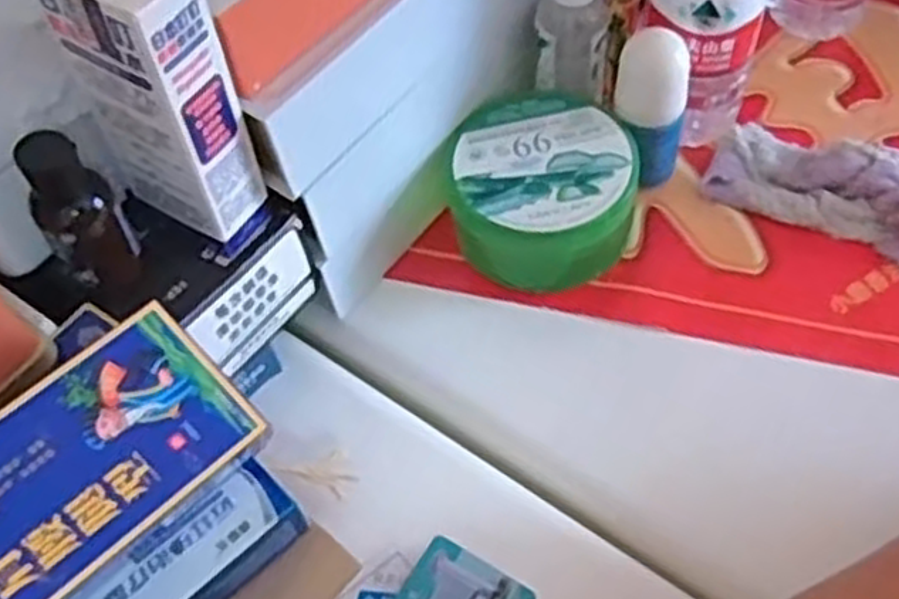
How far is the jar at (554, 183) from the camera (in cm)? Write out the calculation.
Edge pixels: (541, 95), (541, 294)
Actual size: about 10.7 cm
Apparent size = 294 - 95 = 199 px
Focal length: about 940 px
Distance from the camera = focal length * actual size / apparent size = 940 * 10.7 / 199 = 50.5 cm
